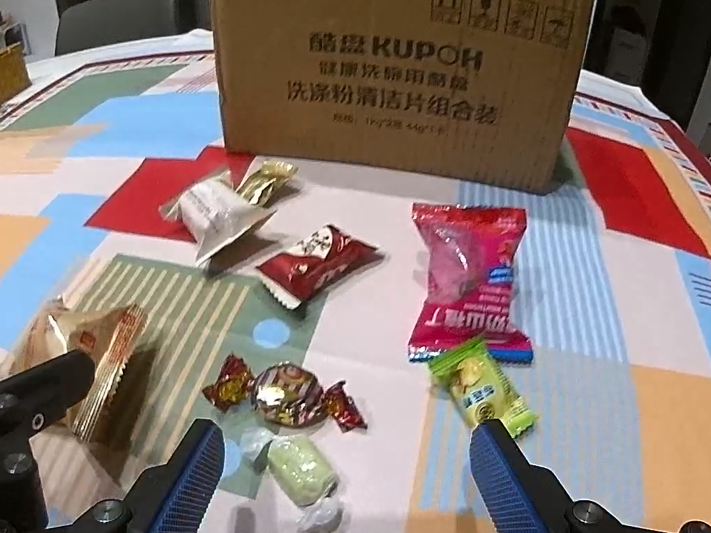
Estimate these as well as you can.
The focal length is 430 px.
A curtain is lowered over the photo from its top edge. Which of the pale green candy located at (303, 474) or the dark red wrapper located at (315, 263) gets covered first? The dark red wrapper
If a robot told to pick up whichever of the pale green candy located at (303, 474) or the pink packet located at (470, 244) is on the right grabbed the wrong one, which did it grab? The pale green candy
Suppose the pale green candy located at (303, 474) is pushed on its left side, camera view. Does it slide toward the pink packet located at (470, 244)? Yes
